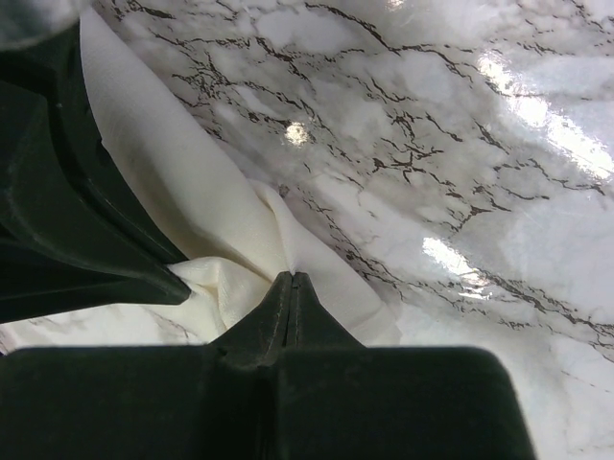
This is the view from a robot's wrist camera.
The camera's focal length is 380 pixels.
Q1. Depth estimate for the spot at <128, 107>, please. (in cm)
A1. 14.7

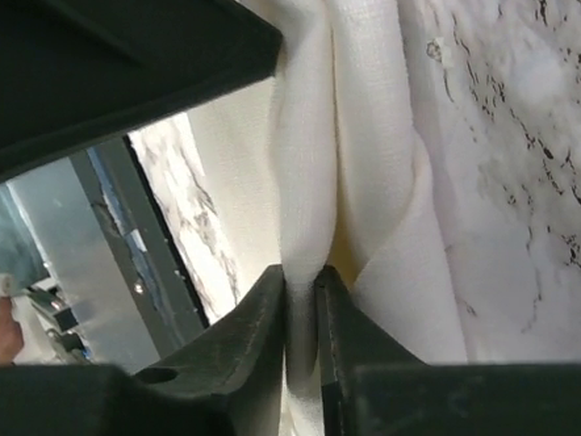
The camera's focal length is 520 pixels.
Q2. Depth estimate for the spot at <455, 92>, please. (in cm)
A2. 11.0

